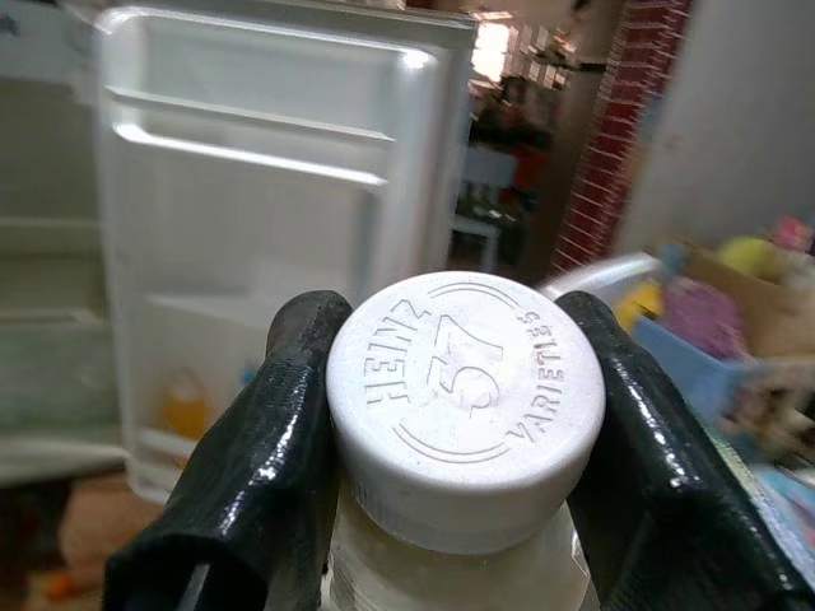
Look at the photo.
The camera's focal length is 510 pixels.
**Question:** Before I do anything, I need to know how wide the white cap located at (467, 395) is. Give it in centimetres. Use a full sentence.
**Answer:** In reality, the white cap located at (467, 395) is 3.6 cm wide.

